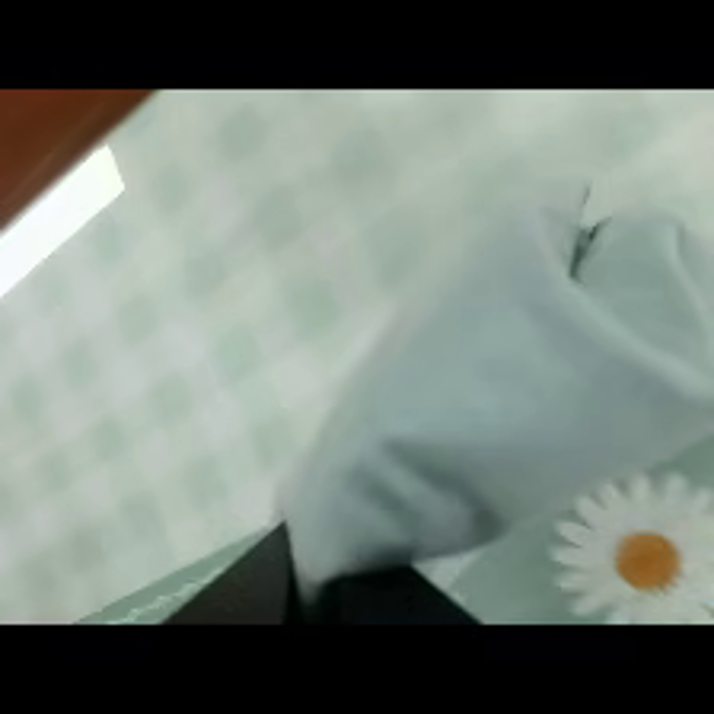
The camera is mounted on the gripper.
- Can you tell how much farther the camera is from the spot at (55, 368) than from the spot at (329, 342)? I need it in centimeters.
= 13.2
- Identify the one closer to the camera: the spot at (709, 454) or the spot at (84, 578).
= spot at (709, 454)
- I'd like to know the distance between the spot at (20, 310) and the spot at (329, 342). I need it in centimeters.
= 34.0
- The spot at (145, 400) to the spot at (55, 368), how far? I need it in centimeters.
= 11.2
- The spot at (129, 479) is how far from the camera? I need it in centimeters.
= 68.6
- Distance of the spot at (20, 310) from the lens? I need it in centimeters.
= 73.0
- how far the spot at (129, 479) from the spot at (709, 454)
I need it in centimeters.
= 47.9
